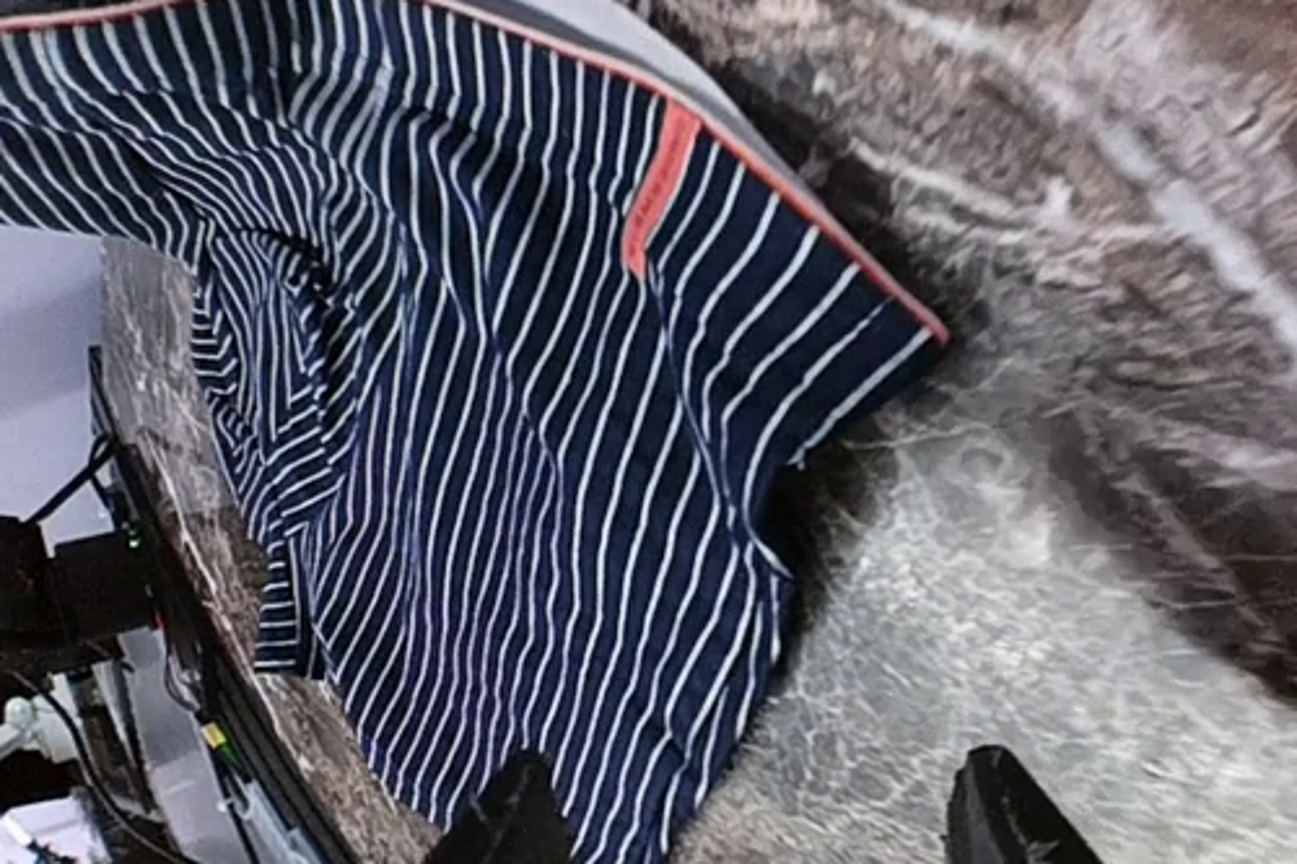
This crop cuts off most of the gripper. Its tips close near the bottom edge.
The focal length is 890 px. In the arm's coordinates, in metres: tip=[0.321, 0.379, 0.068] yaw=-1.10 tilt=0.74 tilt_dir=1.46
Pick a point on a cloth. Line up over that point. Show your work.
Cloth: pixel (522, 336)
Where the gripper would land: (946, 699)
Error right in the image ~ -0.087 m
Error up in the image ~ 0.057 m
Image right, in the arm's axes = (cos(yaw), sin(yaw)) = (cos(-1.10), sin(-1.10)) = (0.454, -0.891)
Image up, in the arm's axes = (-sin(yaw), cos(yaw)) = (0.891, 0.454)
Move = error right * image right + error up * image up = -0.087 * (0.454, -0.891) + 0.057 * (0.891, 0.454) = (0.011, 0.103) m
Goal = tip + move = (0.321, 0.379) + (0.011, 0.103) = (0.332, 0.482) m
Length of the move = sqrt(0.011**2 + 0.103**2) = 0.104 m
Lined up already (within 0.02 m)? 0.104 >= 0.02, so no
